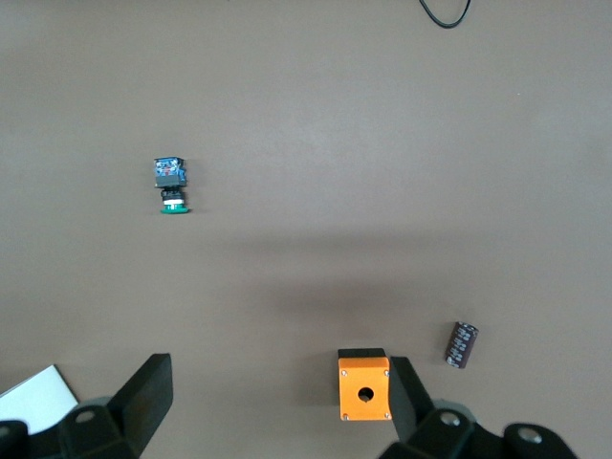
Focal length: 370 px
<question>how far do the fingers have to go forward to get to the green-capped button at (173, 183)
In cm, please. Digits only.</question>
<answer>36.7</answer>
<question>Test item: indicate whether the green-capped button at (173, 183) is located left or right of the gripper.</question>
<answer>left</answer>
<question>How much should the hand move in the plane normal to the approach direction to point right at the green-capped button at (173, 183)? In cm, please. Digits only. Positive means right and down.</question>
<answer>(-17.4, -8.5)</answer>
